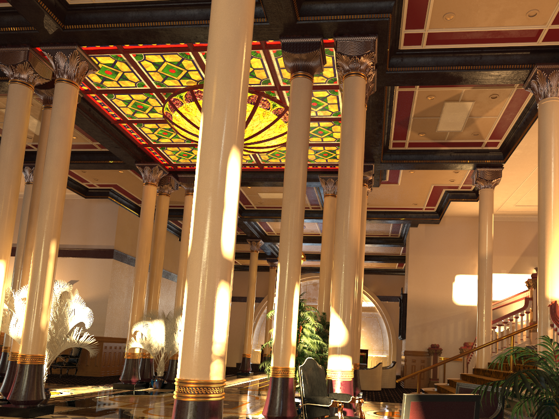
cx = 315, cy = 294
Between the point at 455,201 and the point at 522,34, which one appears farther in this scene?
the point at 455,201

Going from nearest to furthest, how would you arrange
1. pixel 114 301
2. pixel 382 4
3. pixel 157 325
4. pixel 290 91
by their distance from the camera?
pixel 382 4 → pixel 290 91 → pixel 157 325 → pixel 114 301

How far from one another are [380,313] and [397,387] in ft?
37.4

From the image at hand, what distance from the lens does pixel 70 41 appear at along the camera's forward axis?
24.8ft

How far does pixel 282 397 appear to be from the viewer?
6679 millimetres

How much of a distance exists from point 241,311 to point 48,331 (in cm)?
2159

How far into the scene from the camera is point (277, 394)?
264 inches

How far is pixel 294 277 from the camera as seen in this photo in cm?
693

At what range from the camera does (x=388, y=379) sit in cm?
1623

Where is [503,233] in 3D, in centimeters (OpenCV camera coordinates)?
(665, -218, 1704)

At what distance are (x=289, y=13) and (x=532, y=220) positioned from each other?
1314cm

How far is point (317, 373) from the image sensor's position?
5385mm

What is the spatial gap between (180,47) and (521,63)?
5.68 meters

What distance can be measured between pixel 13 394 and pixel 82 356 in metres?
9.49

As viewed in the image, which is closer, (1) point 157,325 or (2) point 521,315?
(2) point 521,315

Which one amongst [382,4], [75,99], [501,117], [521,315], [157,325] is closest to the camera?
[382,4]

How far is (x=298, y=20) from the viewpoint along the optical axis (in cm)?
690

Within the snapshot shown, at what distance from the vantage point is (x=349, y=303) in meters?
6.79

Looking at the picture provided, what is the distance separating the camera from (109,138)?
11146 mm

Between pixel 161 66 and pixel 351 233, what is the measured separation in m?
5.01

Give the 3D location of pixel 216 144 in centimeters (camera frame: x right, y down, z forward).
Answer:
(-78, -113, 359)

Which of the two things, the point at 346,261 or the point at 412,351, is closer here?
the point at 346,261

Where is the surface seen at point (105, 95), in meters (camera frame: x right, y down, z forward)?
(-4.40, -4.08, 9.74)
